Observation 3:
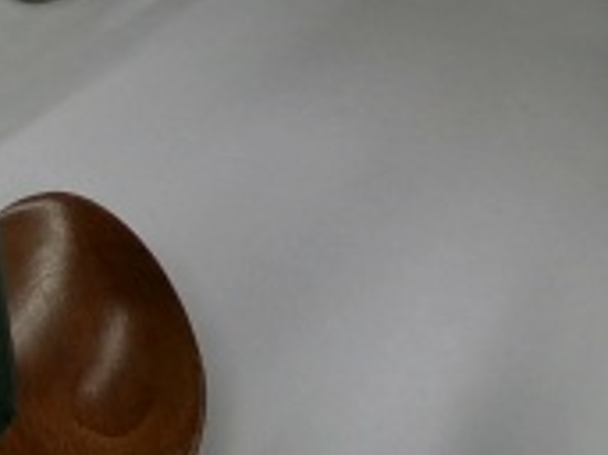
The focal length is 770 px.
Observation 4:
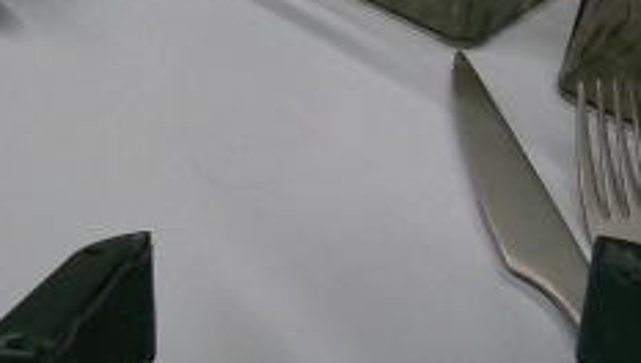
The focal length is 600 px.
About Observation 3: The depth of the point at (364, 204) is 19 cm.
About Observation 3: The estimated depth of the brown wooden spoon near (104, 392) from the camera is 14 cm.
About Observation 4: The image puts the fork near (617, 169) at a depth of 19 cm.
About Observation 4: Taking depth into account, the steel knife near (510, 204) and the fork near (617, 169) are 4 cm apart.
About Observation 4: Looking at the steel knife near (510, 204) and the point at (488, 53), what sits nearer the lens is the steel knife near (510, 204).
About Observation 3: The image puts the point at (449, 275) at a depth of 18 cm.
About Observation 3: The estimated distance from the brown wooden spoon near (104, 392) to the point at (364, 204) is 8 cm.
